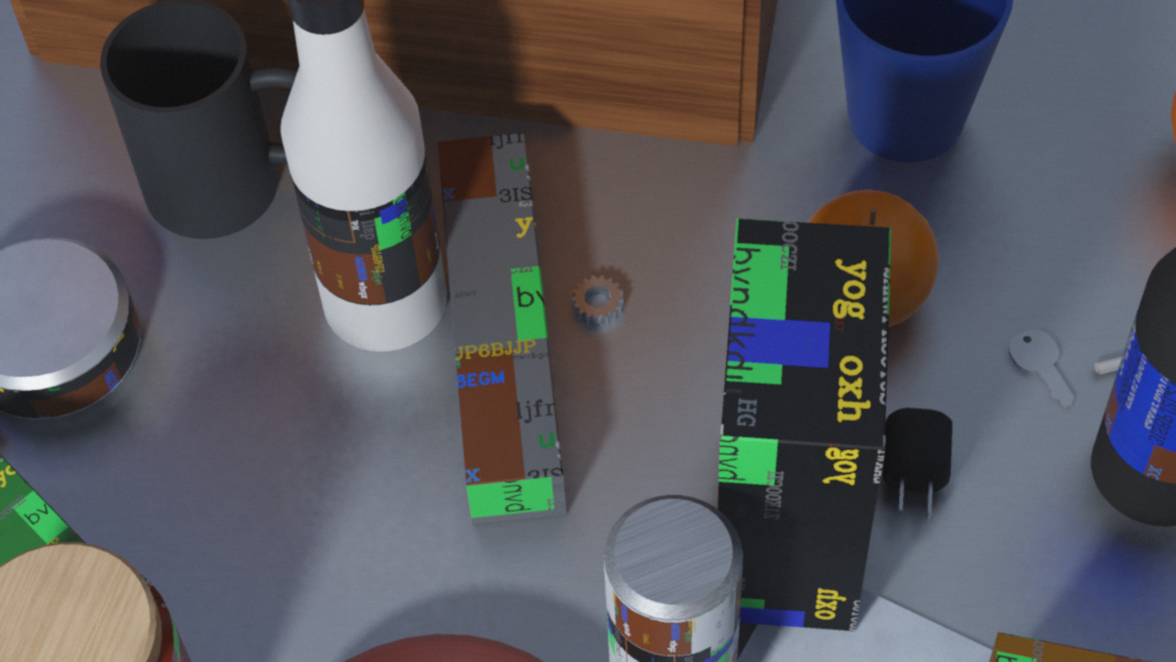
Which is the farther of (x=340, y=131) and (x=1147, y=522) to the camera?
(x=1147, y=522)

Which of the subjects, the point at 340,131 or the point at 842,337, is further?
the point at 340,131

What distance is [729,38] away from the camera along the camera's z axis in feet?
3.42

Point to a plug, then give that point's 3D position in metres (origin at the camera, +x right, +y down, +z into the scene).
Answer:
(917,452), at (0.147, 0.054, 0.983)

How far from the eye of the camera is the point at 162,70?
107.7 cm

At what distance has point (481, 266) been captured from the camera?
40.60 inches

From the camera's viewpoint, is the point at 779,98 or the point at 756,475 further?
the point at 779,98

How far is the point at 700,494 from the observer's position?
1.01 m

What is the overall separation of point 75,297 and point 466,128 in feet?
0.72

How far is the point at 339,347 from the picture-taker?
1.05 m

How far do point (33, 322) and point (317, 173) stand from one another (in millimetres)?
179

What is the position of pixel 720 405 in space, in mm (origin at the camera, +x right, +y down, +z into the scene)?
(62, 35, 1032)

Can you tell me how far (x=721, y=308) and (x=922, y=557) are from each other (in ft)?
0.52

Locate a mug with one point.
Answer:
[206, 140]

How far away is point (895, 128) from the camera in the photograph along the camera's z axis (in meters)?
1.08

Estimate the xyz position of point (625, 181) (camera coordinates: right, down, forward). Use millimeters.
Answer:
(19, -75, 1103)

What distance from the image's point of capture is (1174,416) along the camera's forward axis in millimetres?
914

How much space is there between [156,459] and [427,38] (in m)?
0.24

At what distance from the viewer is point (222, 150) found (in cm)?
104.1
